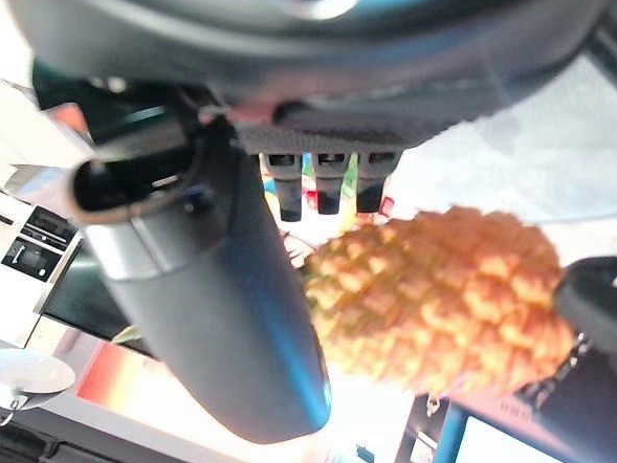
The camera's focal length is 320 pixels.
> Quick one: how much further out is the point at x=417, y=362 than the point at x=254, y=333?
6.7 centimeters
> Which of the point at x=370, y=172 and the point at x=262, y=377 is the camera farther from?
The point at x=370, y=172
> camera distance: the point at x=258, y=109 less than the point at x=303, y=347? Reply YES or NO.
YES
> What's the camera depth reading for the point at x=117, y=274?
5.7 centimeters
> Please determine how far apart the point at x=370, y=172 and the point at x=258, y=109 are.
7.8 centimeters
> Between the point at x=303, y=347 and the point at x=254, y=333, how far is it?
2.0 centimeters
